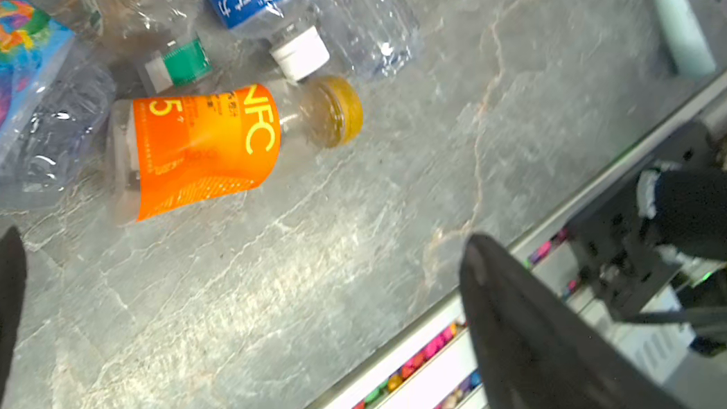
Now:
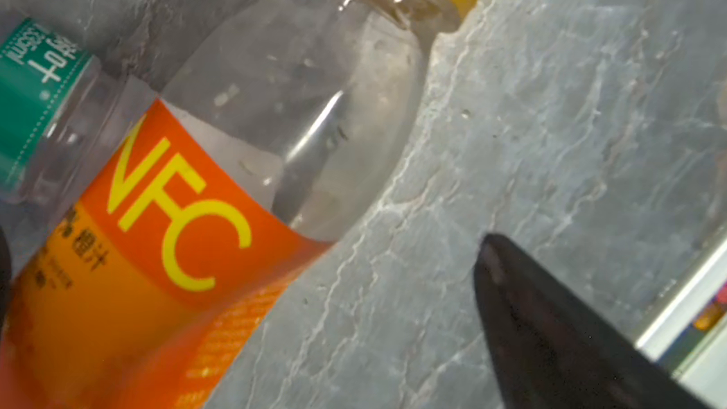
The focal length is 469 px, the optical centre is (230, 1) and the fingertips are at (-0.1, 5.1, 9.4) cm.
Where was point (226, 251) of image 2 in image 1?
[262, 146]
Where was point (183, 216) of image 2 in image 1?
[262, 124]
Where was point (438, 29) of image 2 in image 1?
[326, 145]
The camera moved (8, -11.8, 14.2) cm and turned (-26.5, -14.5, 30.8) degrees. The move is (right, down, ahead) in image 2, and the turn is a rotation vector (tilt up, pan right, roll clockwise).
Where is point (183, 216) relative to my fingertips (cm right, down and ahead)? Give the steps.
Match in image 1: (262, 124)
Lens distortion: small
Corrected for the turn = (262, 124) rotated by (26.5, 14.5, -30.8) degrees = (386, -157)
Parallax in y = -157 - 216 = -373 px
Pixels from centre = -157 - 1 = -158 px
Depth = (focal length · move down - pixels from centre · move ahead) / parallax = (469 · (-11.8) - (-158) · 14.2) / (-373) = (-5534.2 - (-2243.6)) / (-373) = -3290.6 / (-373) = 8.8 cm
Right of the camera ≈ -0.9 cm
Down from the camera ≈ 3.8 cm
Offset = (right, down, depth) - fingertips = (-0.9, 3.8, 8.8) - (-0.1, 5.1, 9.4) = (-0.8, -1.3, -0.6) cm
Between the fingers? maybe
